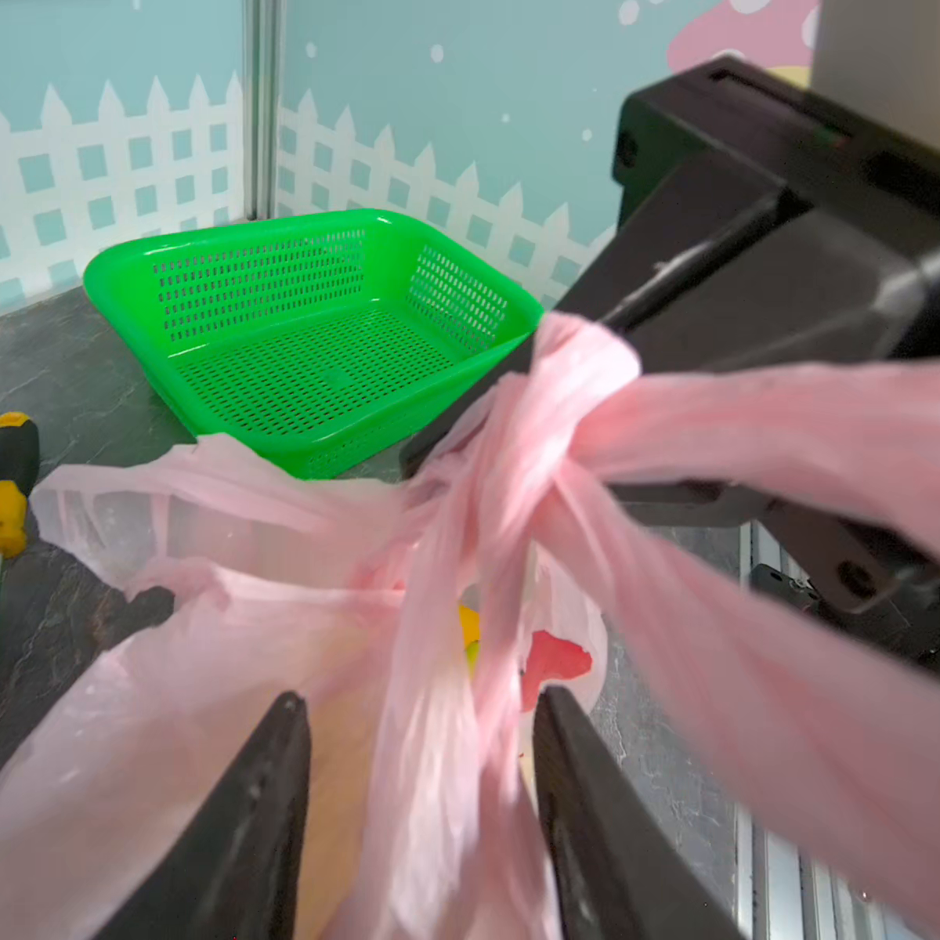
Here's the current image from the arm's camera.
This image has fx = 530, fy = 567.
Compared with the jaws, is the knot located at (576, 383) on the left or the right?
right

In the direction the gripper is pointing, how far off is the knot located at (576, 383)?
0.6 inches

